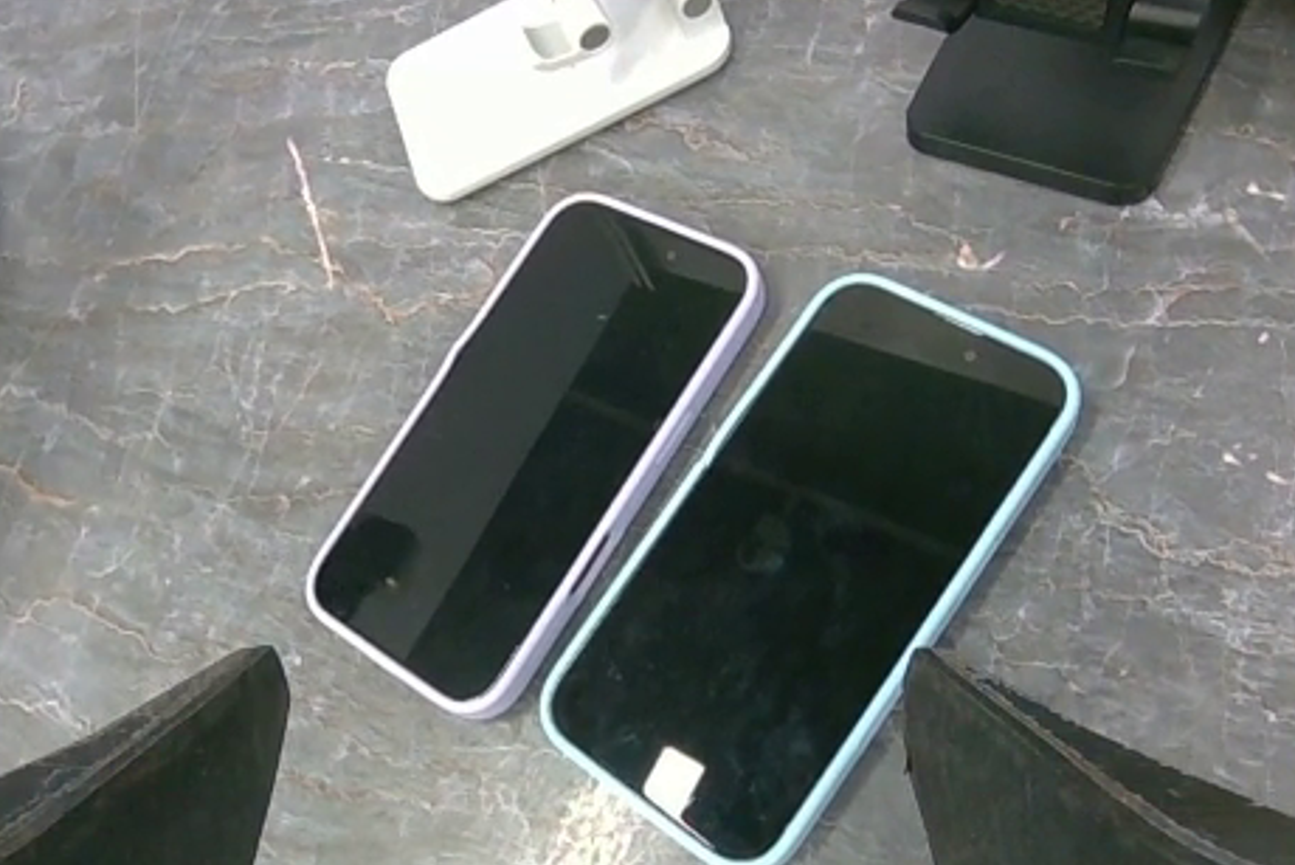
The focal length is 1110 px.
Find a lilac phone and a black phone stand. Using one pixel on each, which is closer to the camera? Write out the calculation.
Lilac phone: at (482, 528), depth ≈ 30.5 cm
Black phone stand: at (1090, 21), depth ≈ 26.1 cm
Comparison: 26.1 < 30.5
Closer: black phone stand
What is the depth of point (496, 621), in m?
0.295
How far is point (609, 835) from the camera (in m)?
0.279
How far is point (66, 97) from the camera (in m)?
0.441
